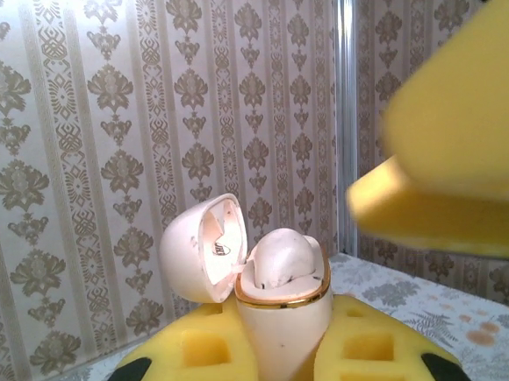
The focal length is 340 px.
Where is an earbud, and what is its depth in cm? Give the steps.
Pixel: (283, 259)
Edge pixels: (254, 267), (310, 244)
Span in the image = sqrt((310 - 254)^2 + (267 - 244)^2) = 61 px
Physical span: about 1.4 cm
Depth = focal length * physical span / span in the image = 340 * 1.4 / 61 = 7.8 cm
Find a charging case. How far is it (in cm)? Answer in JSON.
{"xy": [281, 331], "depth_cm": 6.8}
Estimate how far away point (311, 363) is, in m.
0.07
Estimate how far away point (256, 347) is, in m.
0.07
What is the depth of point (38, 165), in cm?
49.8
